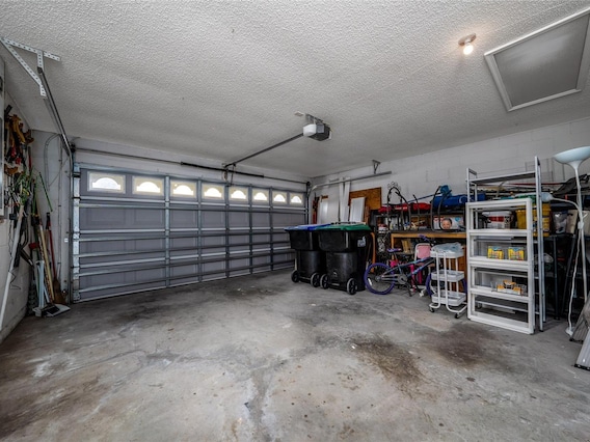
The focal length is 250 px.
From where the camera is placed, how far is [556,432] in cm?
132

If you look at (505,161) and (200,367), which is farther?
(505,161)

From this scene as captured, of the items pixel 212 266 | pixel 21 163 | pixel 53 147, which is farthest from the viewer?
pixel 212 266

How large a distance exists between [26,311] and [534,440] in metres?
5.53

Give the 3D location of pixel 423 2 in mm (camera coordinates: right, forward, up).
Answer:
(902, 1671, 1530)

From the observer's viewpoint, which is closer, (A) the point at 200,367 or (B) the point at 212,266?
(A) the point at 200,367

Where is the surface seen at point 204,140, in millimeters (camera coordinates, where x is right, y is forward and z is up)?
(-1622, 4516, 1450)

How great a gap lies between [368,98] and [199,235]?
430 centimetres

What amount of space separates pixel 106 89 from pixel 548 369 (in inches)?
200

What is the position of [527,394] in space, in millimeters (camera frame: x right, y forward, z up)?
(1614, 1617, -1208)

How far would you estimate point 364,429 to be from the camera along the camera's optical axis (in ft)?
4.61

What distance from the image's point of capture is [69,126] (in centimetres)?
391

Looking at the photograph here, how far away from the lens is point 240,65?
7.88 ft

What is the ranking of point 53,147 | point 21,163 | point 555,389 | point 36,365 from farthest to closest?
point 53,147 → point 21,163 → point 36,365 → point 555,389

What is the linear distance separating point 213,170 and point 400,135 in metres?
4.09

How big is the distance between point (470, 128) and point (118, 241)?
640 centimetres

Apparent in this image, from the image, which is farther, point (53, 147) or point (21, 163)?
point (53, 147)

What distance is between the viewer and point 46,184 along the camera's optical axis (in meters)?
4.12

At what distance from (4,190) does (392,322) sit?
4.49m

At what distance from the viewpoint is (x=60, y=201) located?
168 inches

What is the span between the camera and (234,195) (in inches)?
242

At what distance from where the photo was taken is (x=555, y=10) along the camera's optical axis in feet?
5.59

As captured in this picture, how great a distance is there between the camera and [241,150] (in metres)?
5.07
